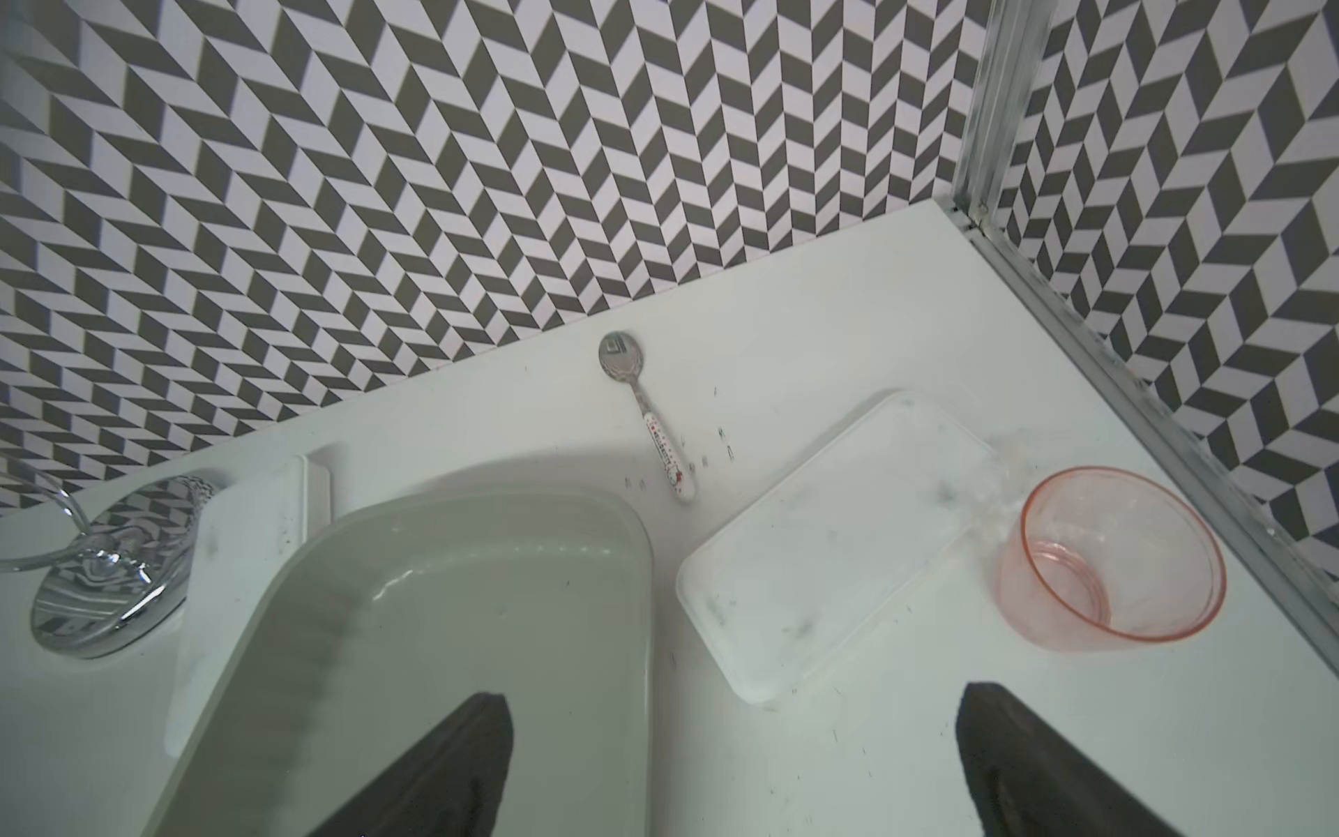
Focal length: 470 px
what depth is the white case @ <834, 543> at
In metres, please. 0.288
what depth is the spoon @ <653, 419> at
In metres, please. 0.383
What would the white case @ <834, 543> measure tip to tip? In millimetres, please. 211
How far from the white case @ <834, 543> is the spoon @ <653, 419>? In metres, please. 0.169
